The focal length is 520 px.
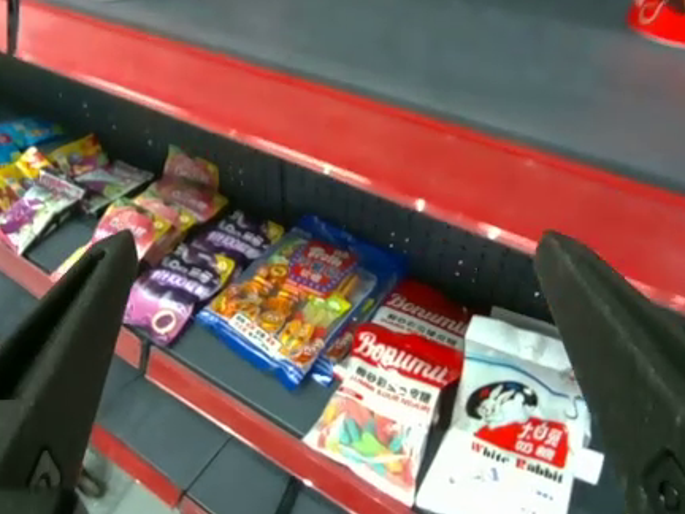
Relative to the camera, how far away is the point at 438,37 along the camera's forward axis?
0.307m

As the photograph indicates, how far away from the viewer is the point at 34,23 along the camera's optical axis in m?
0.340

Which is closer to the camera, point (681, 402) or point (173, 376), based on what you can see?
point (681, 402)

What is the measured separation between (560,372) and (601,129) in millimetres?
414

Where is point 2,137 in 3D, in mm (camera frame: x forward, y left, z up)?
(938, 644, 227)

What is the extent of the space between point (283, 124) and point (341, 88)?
0.118 ft

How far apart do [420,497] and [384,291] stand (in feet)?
0.860

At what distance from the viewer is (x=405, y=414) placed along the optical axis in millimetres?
564

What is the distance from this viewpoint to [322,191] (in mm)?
750

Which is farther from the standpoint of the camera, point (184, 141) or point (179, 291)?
point (184, 141)

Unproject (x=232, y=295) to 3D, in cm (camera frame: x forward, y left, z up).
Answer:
(66.2, 14.2, -5.1)

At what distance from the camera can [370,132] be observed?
250 mm

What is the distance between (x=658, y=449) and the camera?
0.088 meters

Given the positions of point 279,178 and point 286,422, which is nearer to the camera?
point 286,422

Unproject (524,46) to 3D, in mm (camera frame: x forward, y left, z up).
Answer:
(301, -99, 116)

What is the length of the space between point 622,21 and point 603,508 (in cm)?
45.0

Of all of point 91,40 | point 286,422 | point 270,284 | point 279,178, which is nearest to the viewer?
point 91,40

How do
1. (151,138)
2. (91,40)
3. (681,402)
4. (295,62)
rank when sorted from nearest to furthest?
(681,402) → (295,62) → (91,40) → (151,138)

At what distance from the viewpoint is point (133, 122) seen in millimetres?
892

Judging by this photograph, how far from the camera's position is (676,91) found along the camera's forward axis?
0.267 meters

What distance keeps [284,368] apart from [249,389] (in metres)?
0.051

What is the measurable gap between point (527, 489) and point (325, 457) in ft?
0.657

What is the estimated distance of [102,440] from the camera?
967mm
